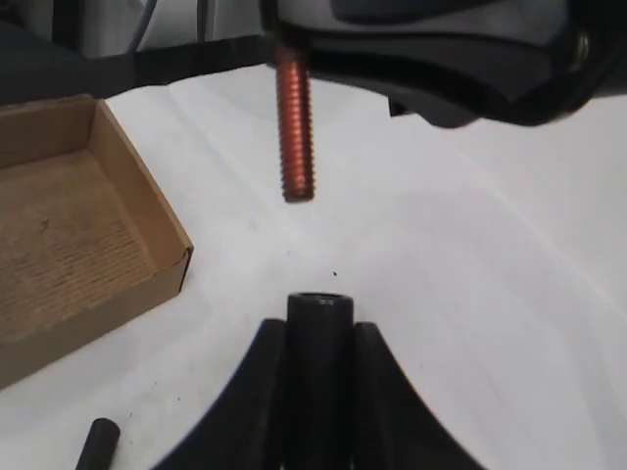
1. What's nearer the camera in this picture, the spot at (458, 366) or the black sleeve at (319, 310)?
The closer one is the black sleeve at (319, 310).
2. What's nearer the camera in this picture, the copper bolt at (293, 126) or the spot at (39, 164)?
The closer one is the copper bolt at (293, 126).
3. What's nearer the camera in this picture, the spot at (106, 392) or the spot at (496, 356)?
The closer one is the spot at (106, 392).
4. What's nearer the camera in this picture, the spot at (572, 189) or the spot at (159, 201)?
The closer one is the spot at (159, 201).
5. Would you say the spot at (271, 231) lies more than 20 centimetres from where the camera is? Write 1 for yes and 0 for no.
1
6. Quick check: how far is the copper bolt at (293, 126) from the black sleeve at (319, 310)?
Straight line: 4.3 centimetres.
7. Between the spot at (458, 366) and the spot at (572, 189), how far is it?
Close to 28.6 centimetres.
